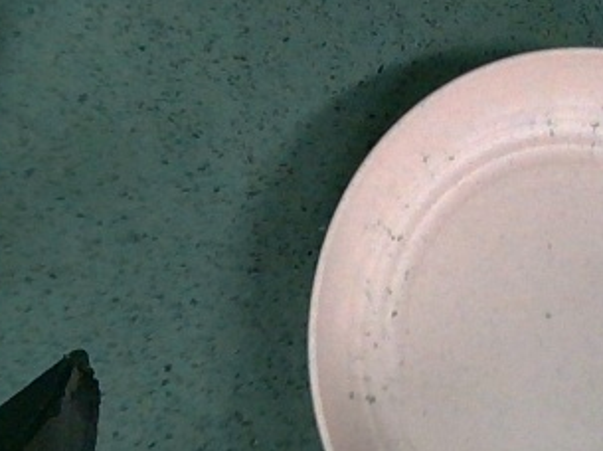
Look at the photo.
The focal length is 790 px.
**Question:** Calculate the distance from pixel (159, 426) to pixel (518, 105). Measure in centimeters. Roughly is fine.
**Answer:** Best guess: 18 cm.

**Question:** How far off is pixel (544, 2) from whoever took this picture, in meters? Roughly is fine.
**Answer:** Maybe 0.34 m.

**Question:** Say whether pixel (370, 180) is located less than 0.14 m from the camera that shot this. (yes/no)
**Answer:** No

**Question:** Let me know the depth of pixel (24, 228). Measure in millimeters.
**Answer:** Around 300 mm.

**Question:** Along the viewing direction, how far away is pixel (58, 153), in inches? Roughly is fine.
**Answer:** Around 12 in.

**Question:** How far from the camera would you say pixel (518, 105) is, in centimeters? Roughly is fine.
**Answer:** 29 cm from the camera.

